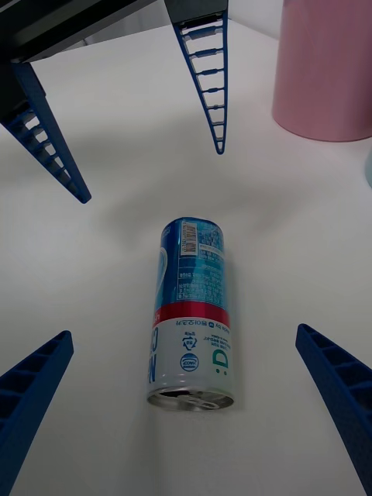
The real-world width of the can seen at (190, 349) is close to 4.8 cm.
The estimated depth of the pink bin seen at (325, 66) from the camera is 31.7 cm.
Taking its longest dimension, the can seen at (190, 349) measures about 13.5 cm.
